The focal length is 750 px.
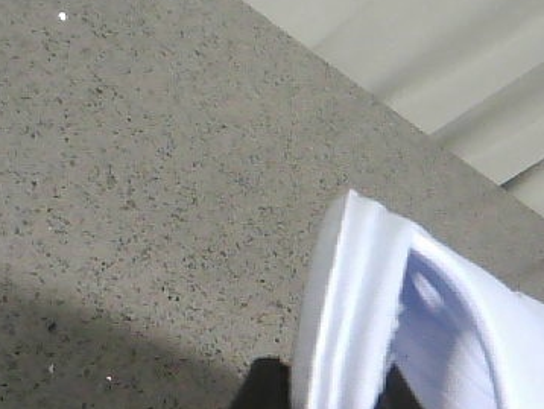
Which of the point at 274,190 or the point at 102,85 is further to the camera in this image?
the point at 274,190

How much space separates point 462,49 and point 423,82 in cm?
4.5

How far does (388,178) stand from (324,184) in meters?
0.093

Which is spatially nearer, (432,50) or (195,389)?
(195,389)

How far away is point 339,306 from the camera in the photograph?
10.9cm

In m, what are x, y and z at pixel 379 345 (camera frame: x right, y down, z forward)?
(0.015, 0.020, 0.105)

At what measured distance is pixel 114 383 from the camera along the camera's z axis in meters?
0.332

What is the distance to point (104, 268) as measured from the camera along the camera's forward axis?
356 mm

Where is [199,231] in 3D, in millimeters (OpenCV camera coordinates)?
(-39, 15, 412)

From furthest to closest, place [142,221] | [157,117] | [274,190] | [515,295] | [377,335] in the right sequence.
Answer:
[274,190]
[157,117]
[142,221]
[515,295]
[377,335]

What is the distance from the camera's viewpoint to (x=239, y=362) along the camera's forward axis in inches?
15.40

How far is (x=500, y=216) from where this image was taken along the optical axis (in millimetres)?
732

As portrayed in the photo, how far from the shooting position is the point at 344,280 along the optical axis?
113 mm

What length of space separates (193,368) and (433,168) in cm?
37.1

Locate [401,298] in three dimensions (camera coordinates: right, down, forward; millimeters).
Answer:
(26, 19, 149)

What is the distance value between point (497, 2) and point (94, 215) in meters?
0.390

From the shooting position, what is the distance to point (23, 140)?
355mm

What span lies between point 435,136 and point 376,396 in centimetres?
62.4

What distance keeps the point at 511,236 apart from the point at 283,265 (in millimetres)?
360

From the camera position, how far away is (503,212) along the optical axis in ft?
2.441

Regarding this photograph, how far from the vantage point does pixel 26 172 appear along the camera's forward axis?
349 millimetres

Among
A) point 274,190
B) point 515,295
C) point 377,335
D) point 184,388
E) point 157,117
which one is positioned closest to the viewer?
point 377,335

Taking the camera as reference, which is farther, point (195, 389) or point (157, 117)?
point (157, 117)
